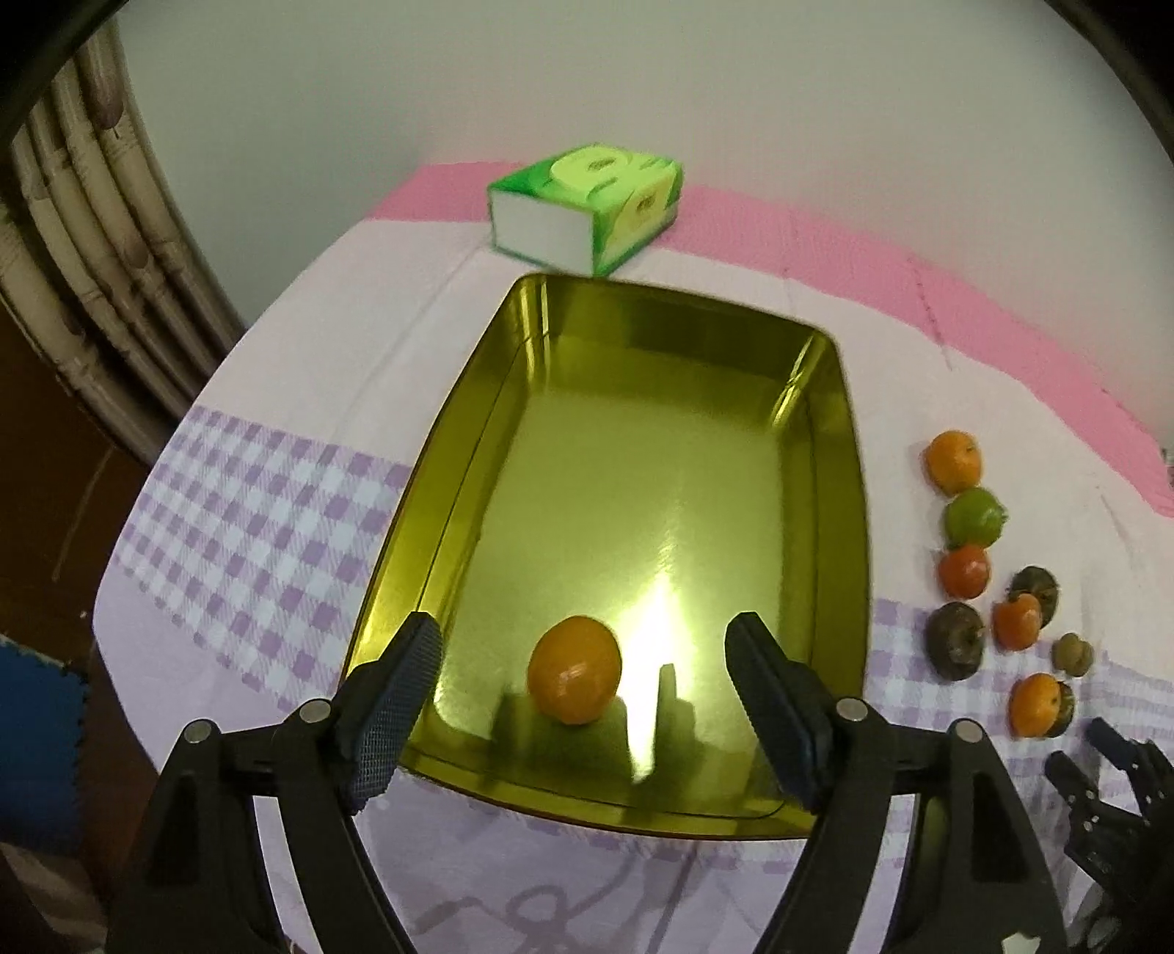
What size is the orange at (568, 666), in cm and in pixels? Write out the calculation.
Real size ≈ 3.3 cm
Endpoints: (534, 649), (616, 690)
Size in the image = √((616 - 534)² + (690 - 649)²) = 92 px
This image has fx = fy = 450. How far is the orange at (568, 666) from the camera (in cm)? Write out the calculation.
Distance from the camera = focal length · real size / size in the image = 450 · 3.3 / 92 = 16.1 cm
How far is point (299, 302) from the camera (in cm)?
29.9
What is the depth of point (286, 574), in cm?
19.4
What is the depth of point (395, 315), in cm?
28.1
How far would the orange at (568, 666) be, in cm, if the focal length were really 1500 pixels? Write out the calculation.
Distance from the camera = focal length · real size / size in the image = 1500 · 3.3 / 92 = 53.8 cm
